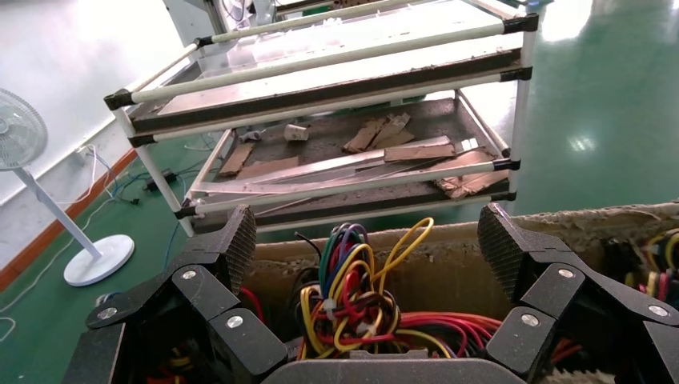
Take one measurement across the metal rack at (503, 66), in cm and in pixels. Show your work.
Physical span ≈ 107.9 cm
Opposite edges: (129, 138), (528, 90)
Span in pixels = √((528 − 129)² + (138 − 90)²) = 402 px
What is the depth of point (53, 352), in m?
1.532
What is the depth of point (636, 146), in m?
1.822
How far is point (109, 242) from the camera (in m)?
2.009
